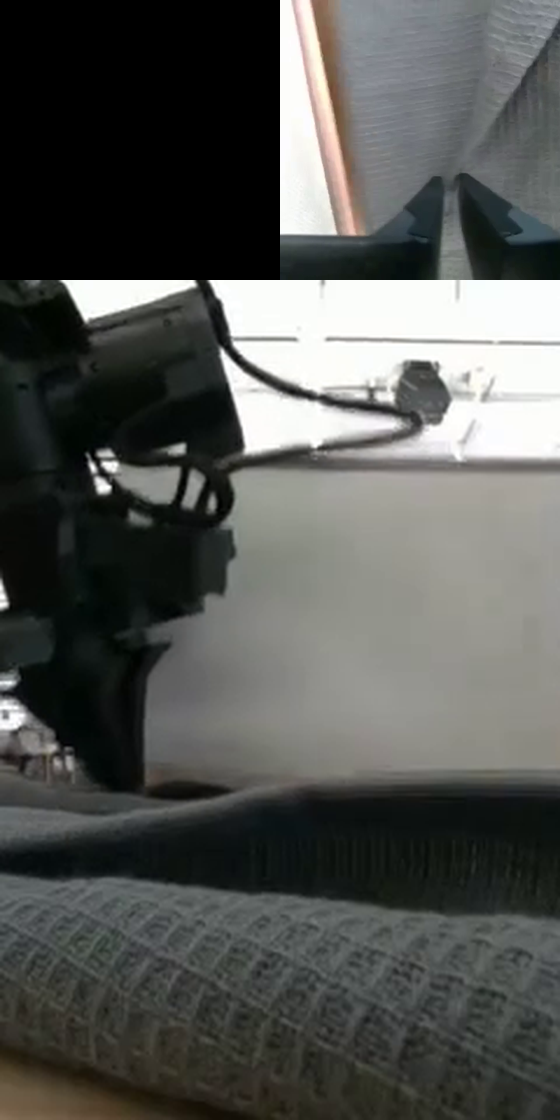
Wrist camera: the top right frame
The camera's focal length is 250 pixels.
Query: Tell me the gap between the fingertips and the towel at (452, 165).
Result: About 1.6 cm from the towel at (452, 165).
